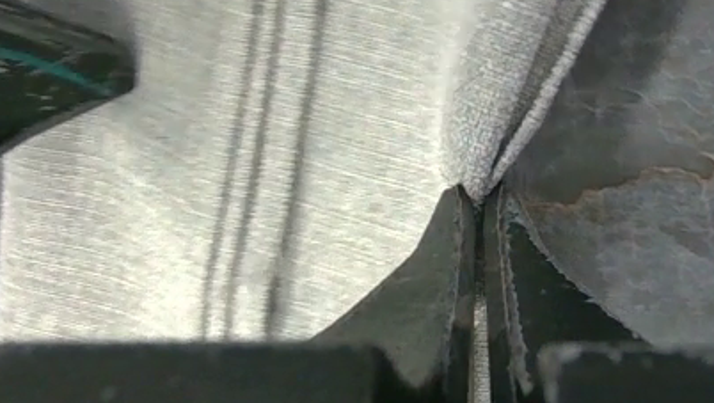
What's the length of the vector from the spot at pixel (210, 157) to the spot at pixel (642, 318) in cm? No need to be exact.
approx. 11 centimeters
How far back from the lens is the spot at pixel (68, 238) in cm? No need to be exact.
approx. 22 centimeters
Any idea how far the spot at pixel (704, 116) is from the spot at pixel (176, 315) in cm? No need to be exact.
approx. 14 centimeters
Along the viewing direction, how far away is the spot at pixel (638, 290) in cm? No need to be exact.
approx. 17 centimeters
Can you tell if the spot at pixel (176, 315) is more than 30 centimeters away from the camera? Yes or no?
no
Quick check: how far is the spot at pixel (638, 290) from the spot at pixel (68, 238) in cm? No need to be exact.
approx. 15 centimeters
is the spot at pixel (123, 66) closer than 30 centimeters to the camera
Yes or no?
yes
How do the spot at pixel (704, 116) and the spot at pixel (210, 157) compare, which is closer to the camera?
the spot at pixel (704, 116)
